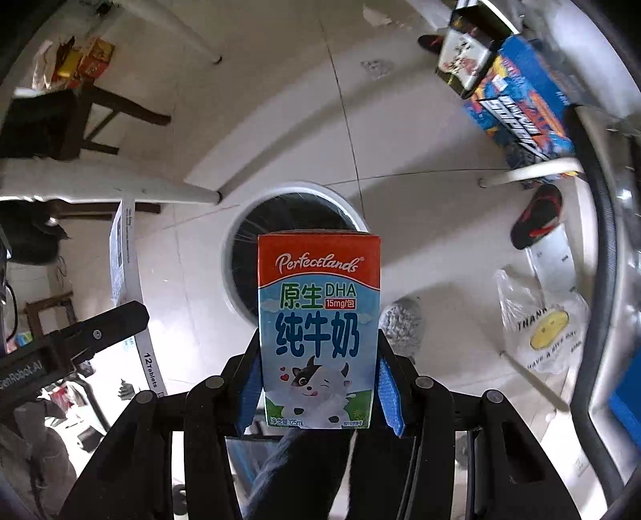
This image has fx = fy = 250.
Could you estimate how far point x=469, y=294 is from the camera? about 54.6 cm
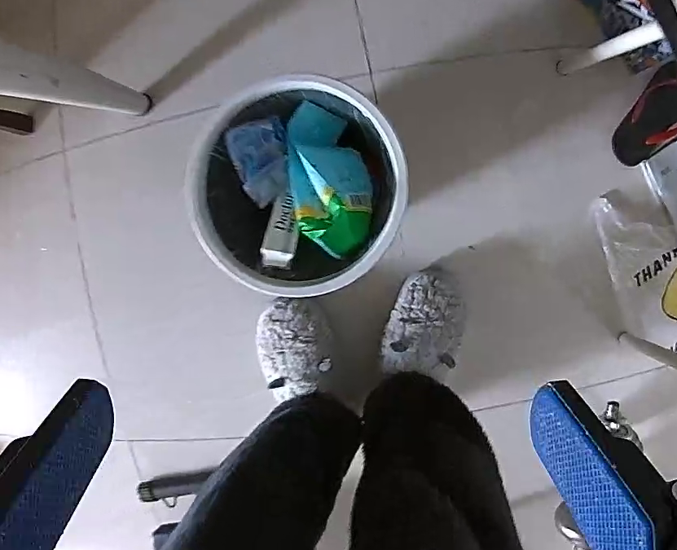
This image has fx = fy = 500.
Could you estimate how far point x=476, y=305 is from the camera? about 81.1 cm
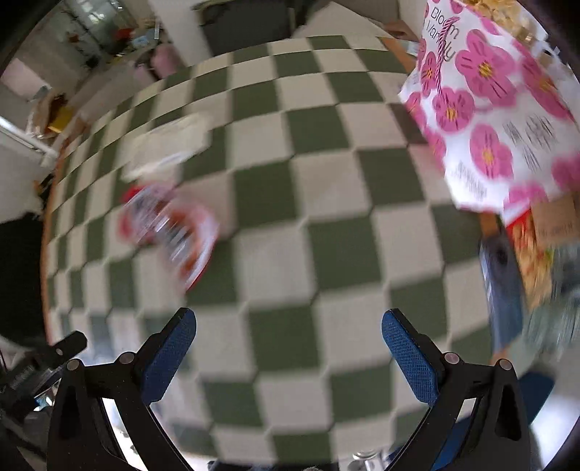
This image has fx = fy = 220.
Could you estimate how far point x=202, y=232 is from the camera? about 23.5 cm
